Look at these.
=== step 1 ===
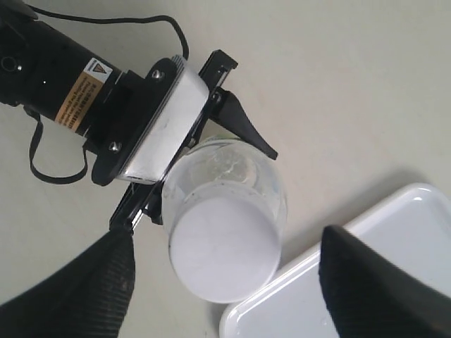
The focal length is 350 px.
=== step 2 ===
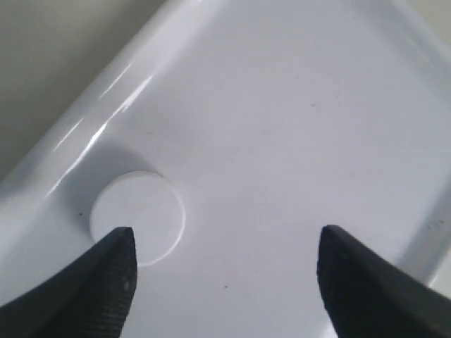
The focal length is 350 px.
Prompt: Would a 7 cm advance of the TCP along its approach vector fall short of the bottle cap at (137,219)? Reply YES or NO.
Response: NO

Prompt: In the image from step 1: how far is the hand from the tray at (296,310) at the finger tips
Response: 25.1 cm

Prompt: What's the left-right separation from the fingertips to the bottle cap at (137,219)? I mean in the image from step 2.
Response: left 3.9 cm

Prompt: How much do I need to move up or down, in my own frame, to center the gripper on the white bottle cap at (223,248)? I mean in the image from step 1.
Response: up 0.5 cm

